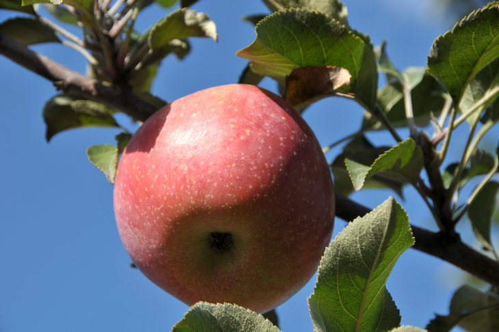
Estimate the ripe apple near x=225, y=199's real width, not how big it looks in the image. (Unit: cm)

8

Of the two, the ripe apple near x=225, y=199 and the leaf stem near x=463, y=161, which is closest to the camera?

ripe apple

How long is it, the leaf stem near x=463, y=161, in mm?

33

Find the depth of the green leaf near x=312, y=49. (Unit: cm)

25

